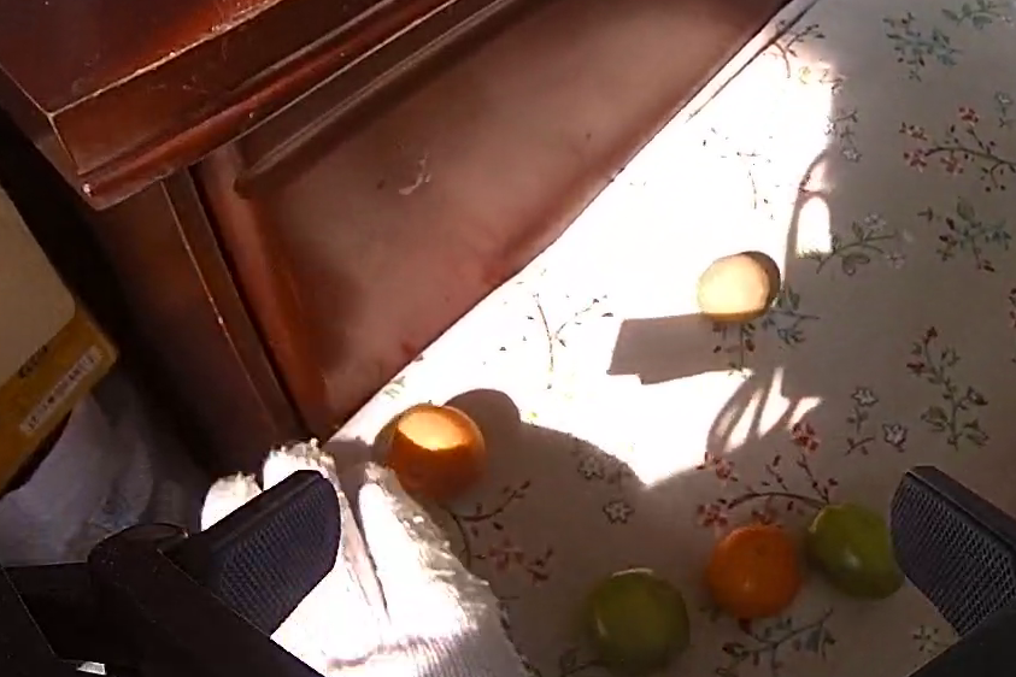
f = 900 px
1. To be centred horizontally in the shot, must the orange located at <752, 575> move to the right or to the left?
Left.
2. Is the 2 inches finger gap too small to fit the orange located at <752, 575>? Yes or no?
No.
